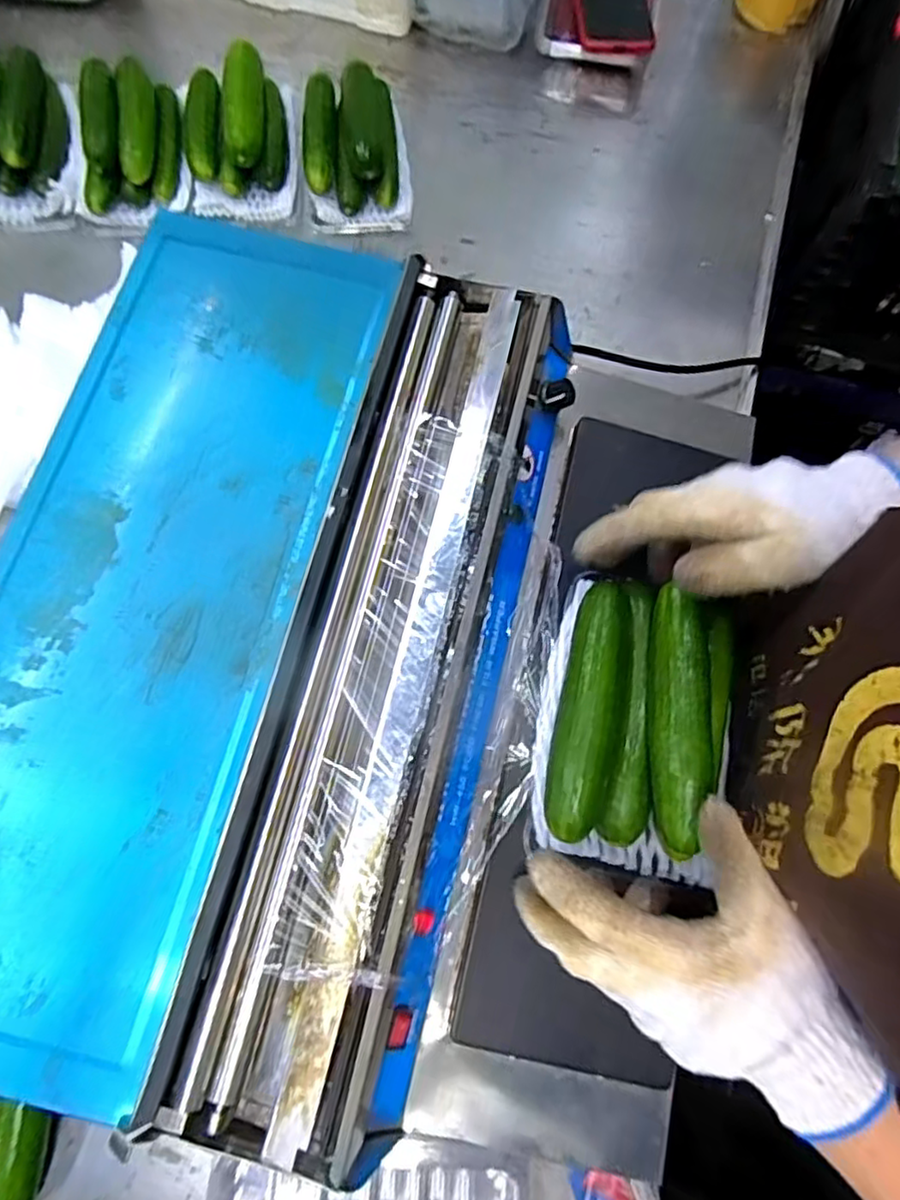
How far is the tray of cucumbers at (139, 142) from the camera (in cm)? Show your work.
Opposite edges: (131, 57), (134, 225)
True span ≈ 16.1 cm
Apparent span = √((134 − 131)² + (225 − 57)²) = 168 px
Focal length ≈ 630 px
Depth = focal length × true span ÷ apparent span = 630 × 16.1 ÷ 168 = 60.4 cm
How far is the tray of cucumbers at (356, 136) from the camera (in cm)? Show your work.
Opposite edges: (349, 61), (375, 232)
True span ≈ 16.9 cm
Apparent span = √((375 − 349)² + (232 − 61)²) = 173 px
Depth = focal length × true span ÷ apparent span = 630 × 16.9 ÷ 173 = 61.5 cm
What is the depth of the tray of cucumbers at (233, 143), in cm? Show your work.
Opposite edges: (236, 39), (253, 223)
True span ≈ 18.0 cm
Apparent span = √((253 − 236)² + (223 − 39)²) = 185 px
Depth = focal length × true span ÷ apparent span = 630 × 18.0 ÷ 185 = 61.3 cm
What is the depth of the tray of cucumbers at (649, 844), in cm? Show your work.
Opposite edges: (578, 579), (703, 887)
True span ≈ 18.3 cm
Apparent span = √((703 − 578)² + (887 − 579)²) = 332 px
Depth = focal length × true span ÷ apparent span = 630 × 18.3 ÷ 332 = 34.7 cm
